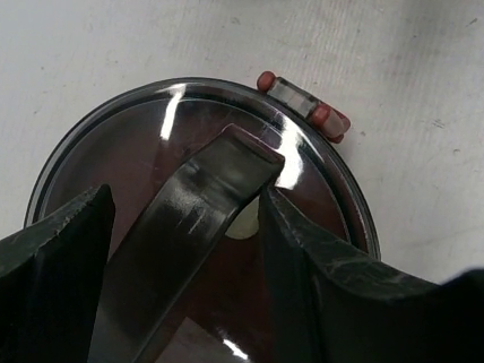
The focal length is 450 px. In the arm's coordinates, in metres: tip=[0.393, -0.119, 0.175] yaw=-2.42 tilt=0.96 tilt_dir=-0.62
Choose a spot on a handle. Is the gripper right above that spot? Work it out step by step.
Handle: pixel (178, 230)
Going straight down, the gripper lands at: (184, 198)
Gap right in the picture ≈ 0.003 m
Gap up in the picture ≈ -0.008 m
Picture right, in the arm's axes = (cos(yaw), sin(yaw)) = (cos(-2.42), sin(-2.42)) = (-0.751, -0.661)
Picture up, in the arm's axes = (-sin(yaw), cos(yaw)) = (0.661, -0.751)
Move = gap right × picture right + gap up × picture up = 0.003 × (-0.751, -0.661) + (-0.008) × (0.661, -0.751) = (-0.008, 0.004) m
Target = tip + move = (0.393, -0.119) + (-0.008, 0.004) = (0.385, -0.115) m
Distance to move = √((-0.008)² + 0.004²) = 0.009 m
Lined up (within 0.02 m)? 0.009 < 0.02, so yes
